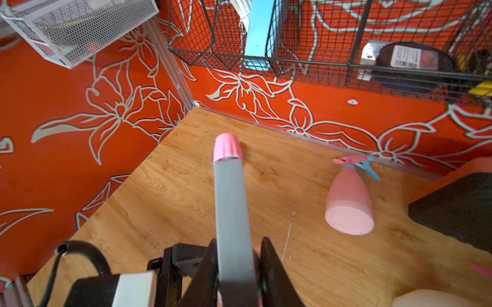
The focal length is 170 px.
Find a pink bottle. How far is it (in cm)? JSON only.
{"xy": [348, 202], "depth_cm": 32.8}
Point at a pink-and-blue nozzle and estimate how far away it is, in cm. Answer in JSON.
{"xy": [357, 162], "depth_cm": 44.6}
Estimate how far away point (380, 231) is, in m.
0.365
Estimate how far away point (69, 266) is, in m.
0.465
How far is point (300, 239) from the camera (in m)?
0.387
